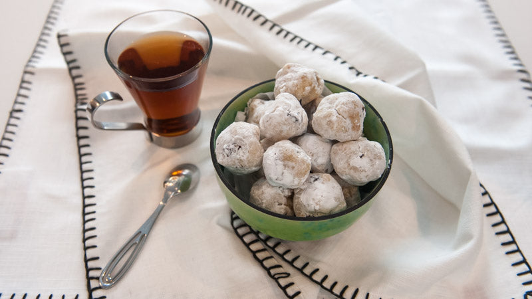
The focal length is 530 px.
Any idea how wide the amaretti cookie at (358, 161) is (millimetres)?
Looks like 41 millimeters.

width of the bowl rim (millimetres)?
My estimate is 130 millimeters.

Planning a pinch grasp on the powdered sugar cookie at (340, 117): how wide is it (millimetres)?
It measures about 41 millimeters.

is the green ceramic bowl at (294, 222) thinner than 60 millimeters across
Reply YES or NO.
NO

